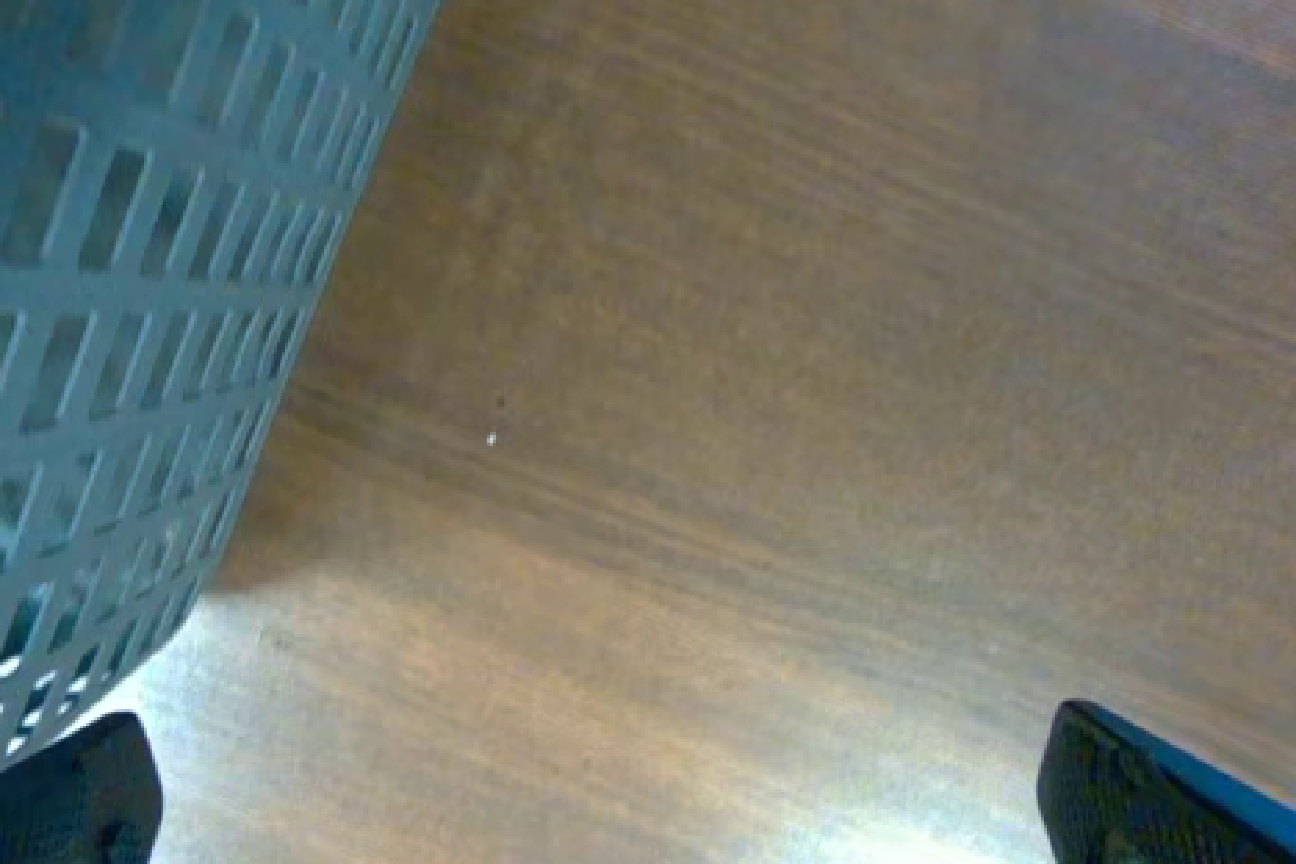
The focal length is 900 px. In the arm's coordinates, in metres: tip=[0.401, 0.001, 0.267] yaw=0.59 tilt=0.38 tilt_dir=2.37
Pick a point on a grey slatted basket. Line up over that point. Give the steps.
Grey slatted basket: pixel (54, 128)
Going straight down, the gripper lands at: (661, 469)
Error right in the picture: about -0.099 m
Error up in the picture: about 0.082 m
Picture right, in the arm's axes = (cos(yaw), sin(yaw)) = (cos(0.59), sin(0.59)) = (0.831, 0.556)
Picture up, in the arm's axes = (-sin(yaw), cos(yaw)) = (-0.556, 0.831)
Move = error right * picture right + error up * picture up = -0.099 * (0.831, 0.556) + 0.082 * (-0.556, 0.831) = (-0.128, 0.013) m
New position = tip + move = (0.401, 0.001) + (-0.128, 0.013) = (0.273, 0.014) m
Distance to move = sqrt((-0.128)^2 + 0.013^2) = 0.129 m
Lined up already (within 0.02 m)? 0.129 >= 0.02, so no
